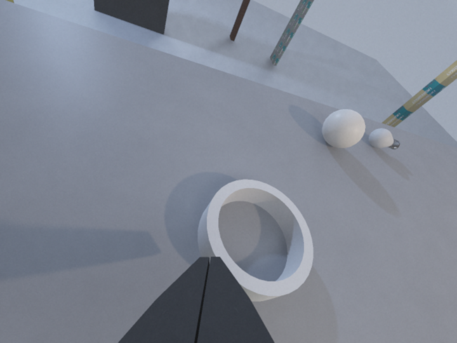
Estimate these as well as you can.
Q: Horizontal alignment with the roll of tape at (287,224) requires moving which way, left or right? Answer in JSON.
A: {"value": "right"}
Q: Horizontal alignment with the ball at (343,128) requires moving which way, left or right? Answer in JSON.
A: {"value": "right"}
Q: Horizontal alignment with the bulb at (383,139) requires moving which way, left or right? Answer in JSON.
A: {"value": "right"}
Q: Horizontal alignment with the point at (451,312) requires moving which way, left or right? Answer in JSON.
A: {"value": "right"}
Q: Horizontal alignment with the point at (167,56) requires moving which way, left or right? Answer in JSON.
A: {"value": "left"}
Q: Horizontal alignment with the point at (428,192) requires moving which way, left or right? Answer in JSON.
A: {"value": "right"}
